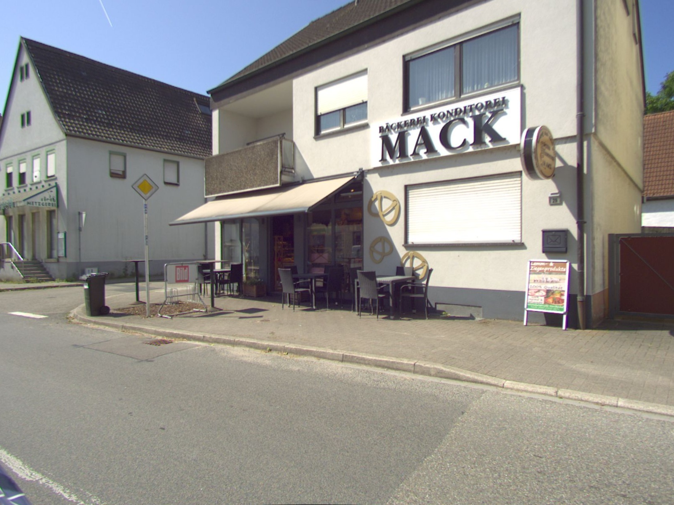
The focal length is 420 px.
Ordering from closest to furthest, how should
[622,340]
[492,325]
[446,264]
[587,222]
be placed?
[622,340] → [587,222] → [492,325] → [446,264]

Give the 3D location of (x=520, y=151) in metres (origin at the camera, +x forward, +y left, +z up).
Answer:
(7.78, -3.30, 1.77)

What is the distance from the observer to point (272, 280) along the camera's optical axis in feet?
40.0

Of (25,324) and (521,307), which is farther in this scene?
(25,324)

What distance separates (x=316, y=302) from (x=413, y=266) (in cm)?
229

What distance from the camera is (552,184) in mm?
7436

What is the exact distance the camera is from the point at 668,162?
2453 centimetres

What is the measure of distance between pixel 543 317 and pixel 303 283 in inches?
186

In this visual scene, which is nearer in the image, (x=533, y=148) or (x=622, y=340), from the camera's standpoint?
(x=622, y=340)

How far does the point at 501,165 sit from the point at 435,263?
2237 mm

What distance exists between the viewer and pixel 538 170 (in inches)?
259

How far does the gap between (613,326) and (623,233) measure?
5.57 feet

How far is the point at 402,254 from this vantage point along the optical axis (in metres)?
9.31

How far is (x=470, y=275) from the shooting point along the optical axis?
8361 mm

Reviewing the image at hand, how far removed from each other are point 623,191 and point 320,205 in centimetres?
710

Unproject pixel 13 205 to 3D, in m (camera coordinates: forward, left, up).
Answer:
(19.15, 15.33, 2.15)

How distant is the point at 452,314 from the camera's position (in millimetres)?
8633

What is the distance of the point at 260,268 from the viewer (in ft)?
40.4

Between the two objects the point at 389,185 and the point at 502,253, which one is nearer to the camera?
the point at 502,253

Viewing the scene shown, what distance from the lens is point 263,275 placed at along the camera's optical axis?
12.3 m

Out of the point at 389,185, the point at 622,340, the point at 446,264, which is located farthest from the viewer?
the point at 389,185

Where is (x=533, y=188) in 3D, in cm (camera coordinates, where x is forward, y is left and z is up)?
(763, -347, 111)

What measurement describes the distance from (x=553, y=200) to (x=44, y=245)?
894 inches
